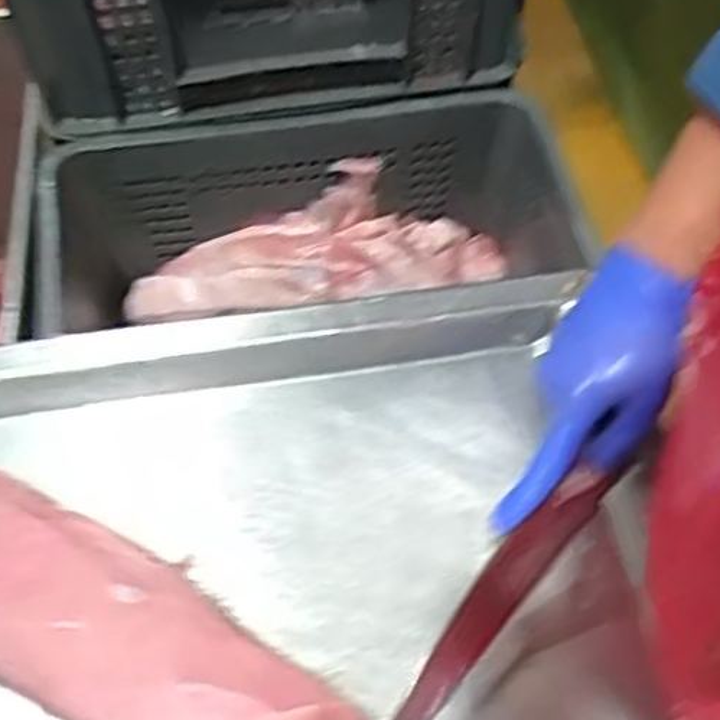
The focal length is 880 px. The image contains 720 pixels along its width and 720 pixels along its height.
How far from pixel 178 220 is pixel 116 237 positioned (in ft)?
0.226

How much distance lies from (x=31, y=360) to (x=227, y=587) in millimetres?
207

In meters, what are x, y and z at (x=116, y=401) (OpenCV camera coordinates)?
(-0.168, 0.029, 0.609)

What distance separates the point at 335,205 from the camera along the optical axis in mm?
988

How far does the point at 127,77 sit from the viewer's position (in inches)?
33.61

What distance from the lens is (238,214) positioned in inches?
38.53

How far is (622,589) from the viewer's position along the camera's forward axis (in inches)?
21.71

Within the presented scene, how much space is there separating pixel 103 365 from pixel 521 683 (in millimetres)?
344

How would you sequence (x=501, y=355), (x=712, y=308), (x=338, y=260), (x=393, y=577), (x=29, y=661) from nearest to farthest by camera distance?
(x=712, y=308), (x=29, y=661), (x=393, y=577), (x=501, y=355), (x=338, y=260)

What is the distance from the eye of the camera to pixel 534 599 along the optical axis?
0.538 m

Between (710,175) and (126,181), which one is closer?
(710,175)

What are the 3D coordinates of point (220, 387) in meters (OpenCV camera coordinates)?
(-0.098, 0.019, 0.618)

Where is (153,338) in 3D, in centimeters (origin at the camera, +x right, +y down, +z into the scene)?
(-14.5, -1.5, 62.0)

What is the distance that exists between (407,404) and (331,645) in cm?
17.1

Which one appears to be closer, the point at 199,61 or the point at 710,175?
the point at 710,175

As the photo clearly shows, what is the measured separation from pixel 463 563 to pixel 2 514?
0.288 metres

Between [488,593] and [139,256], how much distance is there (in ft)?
1.998

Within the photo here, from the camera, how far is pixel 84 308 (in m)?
0.981

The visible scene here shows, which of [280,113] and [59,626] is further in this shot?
[280,113]

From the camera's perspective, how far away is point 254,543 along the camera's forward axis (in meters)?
0.571

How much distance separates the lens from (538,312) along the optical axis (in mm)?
642

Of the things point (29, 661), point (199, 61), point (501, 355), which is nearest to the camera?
point (29, 661)

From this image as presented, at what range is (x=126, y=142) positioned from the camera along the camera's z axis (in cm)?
88.9
